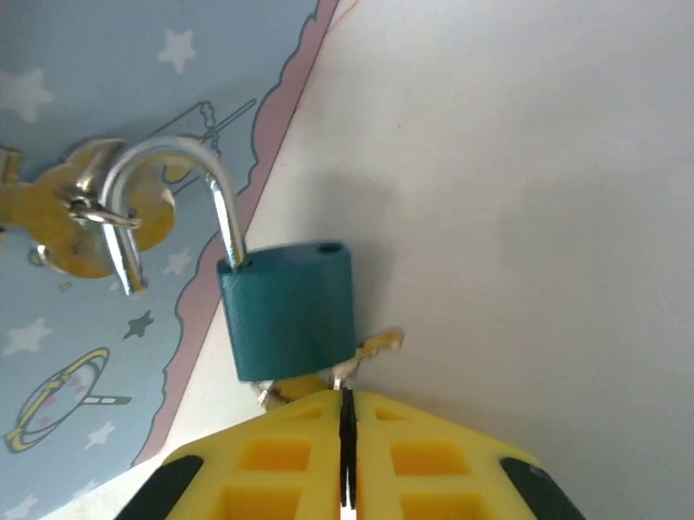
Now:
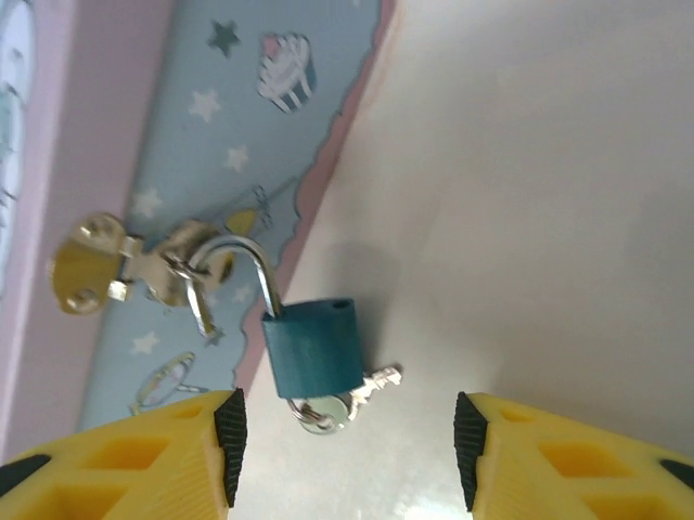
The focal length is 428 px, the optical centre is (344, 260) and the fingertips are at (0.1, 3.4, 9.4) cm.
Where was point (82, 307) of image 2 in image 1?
out of view
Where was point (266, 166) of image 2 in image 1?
[217, 75]
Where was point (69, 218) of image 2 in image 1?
out of view
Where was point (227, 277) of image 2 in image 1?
[159, 237]
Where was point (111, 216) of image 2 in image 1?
out of view
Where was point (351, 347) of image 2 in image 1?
[343, 305]
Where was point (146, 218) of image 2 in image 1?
[26, 121]
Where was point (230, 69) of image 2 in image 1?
out of view
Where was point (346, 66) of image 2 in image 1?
out of view
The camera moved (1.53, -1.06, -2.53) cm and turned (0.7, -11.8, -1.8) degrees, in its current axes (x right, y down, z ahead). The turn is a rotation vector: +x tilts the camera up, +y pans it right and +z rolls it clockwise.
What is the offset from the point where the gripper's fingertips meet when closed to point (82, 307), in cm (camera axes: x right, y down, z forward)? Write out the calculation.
Same point in image 1: out of view, so can't triangulate
Estimated depth: about 8.8 cm
Right of the camera = (x - centre x) * depth / focal length = (82 - 344) * 8.8 / 428 = -5.4 cm
Down from the camera = (y - centre y) * depth / focal length = (307 - 260) * 8.8 / 428 = 1.0 cm
From the fingertips = (right, down, depth) - fingertips = (-5.4, 1.0, 8.8) - (0.1, 3.4, 9.4) = (-5.5, -2.4, -0.6) cm
Would closing now pinch that exact spot? no
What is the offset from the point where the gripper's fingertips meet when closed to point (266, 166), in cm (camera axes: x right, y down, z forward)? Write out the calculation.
Same point in image 1: (217, 75)
Lens distortion: small
With the camera's turn undone = (217, 75) rotated by (-0.7, 11.8, 1.8) degrees = (314, 85)
Shift in y = 85 - 166 = -81 px
Pixels from centre = 85 - 260 = -175 px
Depth = (focal length * move down - pixels from centre * move ahead) / shift = (428 * (-1.06) - (-175) * (-2.53)) / (-81) = (-453.68 - 442.75) / (-81) = -896.43 / (-81) = 11.1 cm
Right of the camera = (x - centre x) * depth / focal length = (266 - 344) * 11.1 / 428 = -2.0 cm
Down from the camera = (y - centre y) * depth / focal length = (166 - 260) * 11.1 / 428 = -2.4 cm
From the fingertips = (right, down, depth) - fingertips = (-2.0, -2.4, 11.1) - (0.1, 3.4, 9.4) = (-2.1, -5.8, 1.7) cm
Would closing now pinch that exact spot? no
